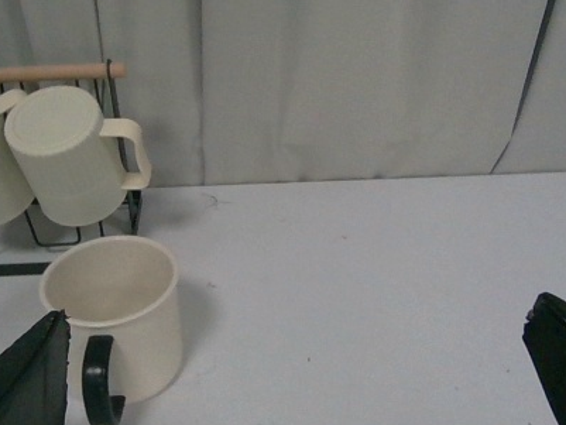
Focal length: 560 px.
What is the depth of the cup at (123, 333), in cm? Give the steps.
True size ≈ 12.1 cm
Edge pixels: (94, 239), (145, 399)
Apparent size = √((145 - 94)² + (399 - 239)²) = 168 px
Depth = focal length · true size / apparent size = 560 · 12.1 / 168 = 40.3 cm
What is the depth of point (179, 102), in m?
0.577
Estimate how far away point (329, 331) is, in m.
0.452
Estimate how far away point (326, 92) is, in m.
0.572
